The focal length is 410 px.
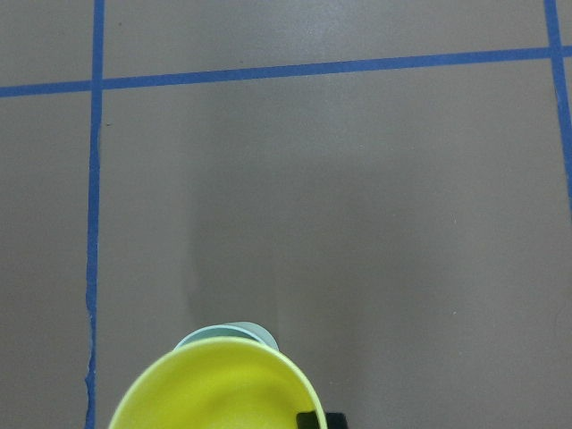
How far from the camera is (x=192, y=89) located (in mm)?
366

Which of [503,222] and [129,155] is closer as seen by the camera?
[503,222]

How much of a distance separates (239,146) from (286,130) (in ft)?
0.141

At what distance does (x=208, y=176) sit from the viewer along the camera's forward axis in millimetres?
356

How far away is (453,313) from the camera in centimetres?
32.9

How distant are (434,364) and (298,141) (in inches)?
8.36

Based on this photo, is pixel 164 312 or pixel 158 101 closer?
pixel 164 312

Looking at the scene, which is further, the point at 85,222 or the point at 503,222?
the point at 85,222

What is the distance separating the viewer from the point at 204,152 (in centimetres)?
35.9

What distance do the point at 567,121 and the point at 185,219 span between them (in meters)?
0.332

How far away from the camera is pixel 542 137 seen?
342 mm

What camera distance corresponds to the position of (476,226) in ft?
1.103

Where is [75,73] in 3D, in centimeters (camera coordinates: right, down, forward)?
(-19.3, -12.7, 37.6)

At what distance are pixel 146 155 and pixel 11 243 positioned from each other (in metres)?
0.141

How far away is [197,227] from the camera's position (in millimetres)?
351

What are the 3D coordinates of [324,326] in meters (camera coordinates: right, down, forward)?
(0.031, 0.092, 0.334)

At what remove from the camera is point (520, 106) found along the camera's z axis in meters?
0.346

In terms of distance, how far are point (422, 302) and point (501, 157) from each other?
0.137m

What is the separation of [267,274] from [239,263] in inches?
0.99

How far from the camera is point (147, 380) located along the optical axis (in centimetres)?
17.3

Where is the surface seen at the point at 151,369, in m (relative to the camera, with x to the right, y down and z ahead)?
(-0.057, 0.066, 0.174)
